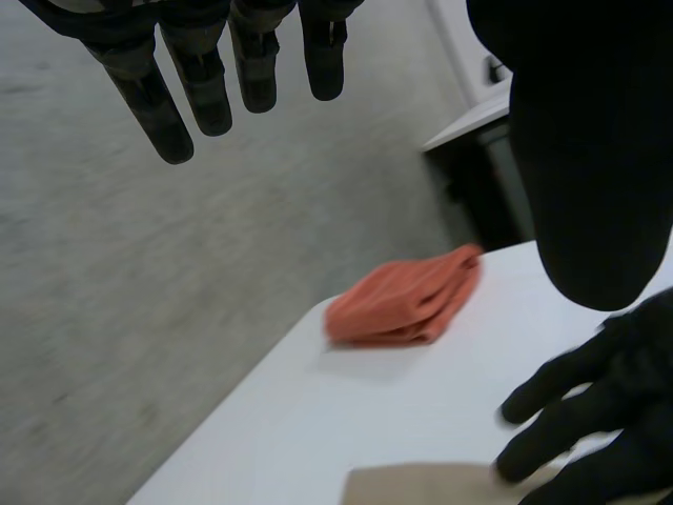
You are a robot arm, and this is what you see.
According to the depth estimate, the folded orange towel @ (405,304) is 522 mm from the camera.
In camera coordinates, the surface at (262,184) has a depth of 921 mm.
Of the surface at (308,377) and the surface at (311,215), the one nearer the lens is the surface at (308,377).
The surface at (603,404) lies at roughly 201 mm from the camera.
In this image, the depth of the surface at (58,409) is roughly 522 mm.
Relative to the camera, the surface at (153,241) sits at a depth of 683 mm.
